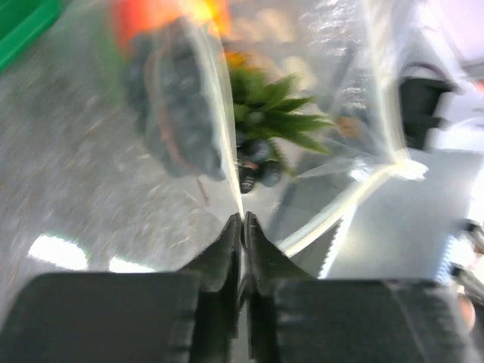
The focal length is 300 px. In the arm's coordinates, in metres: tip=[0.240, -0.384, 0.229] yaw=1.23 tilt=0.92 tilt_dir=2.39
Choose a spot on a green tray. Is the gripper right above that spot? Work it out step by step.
Green tray: at (13, 37)
Spot straight below the gripper: (157, 188)
Error right in the picture ≈ -0.118 m
Error up in the picture ≈ 0.125 m
Picture right, in the arm's axes = (cos(yaw), sin(yaw)) = (cos(1.23), sin(1.23)) = (0.334, 0.942)
Picture up, in the arm's axes = (-sin(yaw), cos(yaw)) = (-0.942, 0.334)
Move = error right × picture right + error up × picture up = -0.118 × (0.334, 0.942) + 0.125 × (-0.942, 0.334) = (-0.157, -0.069) m
New position = tip + move = (0.240, -0.384) + (-0.157, -0.069) = (0.083, -0.453) m
Distance to move = √((-0.157)² + (-0.069)²) = 0.171 m
Lined up (within 0.02 m)? 0.171 ≥ 0.02, so no
